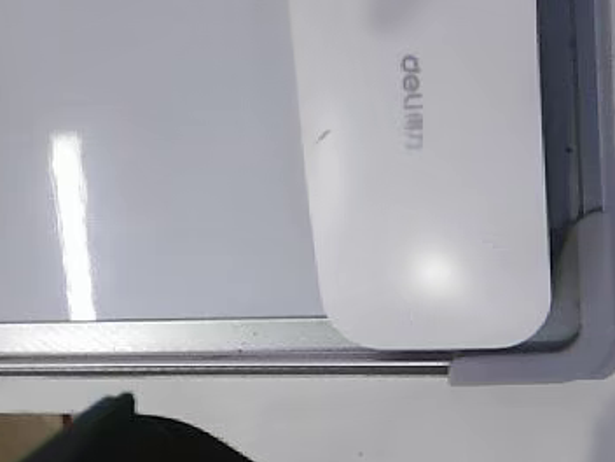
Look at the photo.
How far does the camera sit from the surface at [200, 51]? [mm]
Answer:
264 millimeters.
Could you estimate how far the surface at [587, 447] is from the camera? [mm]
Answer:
257 millimeters.
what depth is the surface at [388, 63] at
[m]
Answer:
0.214 meters.
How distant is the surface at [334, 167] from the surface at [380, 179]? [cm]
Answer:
1.2 centimeters.
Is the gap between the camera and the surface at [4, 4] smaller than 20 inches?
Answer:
Yes.
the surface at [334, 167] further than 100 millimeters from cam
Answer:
Yes.
